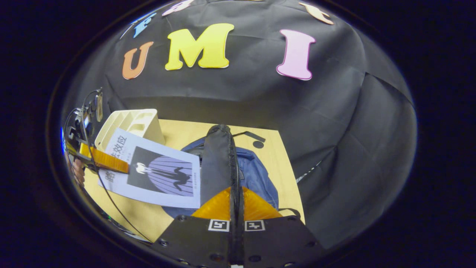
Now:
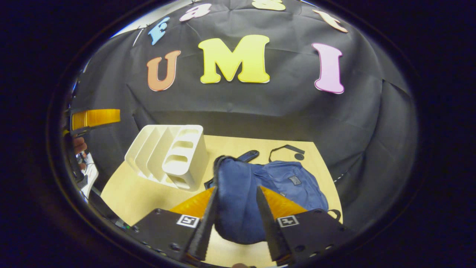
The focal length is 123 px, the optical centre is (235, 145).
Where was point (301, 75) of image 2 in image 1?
[262, 60]
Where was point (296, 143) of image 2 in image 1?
[257, 130]
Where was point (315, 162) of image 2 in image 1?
[276, 152]
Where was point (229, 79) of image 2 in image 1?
[190, 65]
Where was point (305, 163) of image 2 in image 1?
[263, 152]
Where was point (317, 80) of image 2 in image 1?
[279, 65]
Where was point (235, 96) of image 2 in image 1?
[195, 82]
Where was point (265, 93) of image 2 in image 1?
[224, 78]
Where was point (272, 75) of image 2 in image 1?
[231, 60]
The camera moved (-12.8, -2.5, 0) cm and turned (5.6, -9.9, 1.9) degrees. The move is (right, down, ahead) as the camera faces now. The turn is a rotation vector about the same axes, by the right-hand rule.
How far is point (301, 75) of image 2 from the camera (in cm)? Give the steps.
Match in image 1: (262, 60)
Lens distortion: too large to triangulate
Depth ≈ 43.2 cm
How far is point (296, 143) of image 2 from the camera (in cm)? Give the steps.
Match in image 1: (257, 130)
Lens distortion: too large to triangulate
Depth ≈ 71.4 cm
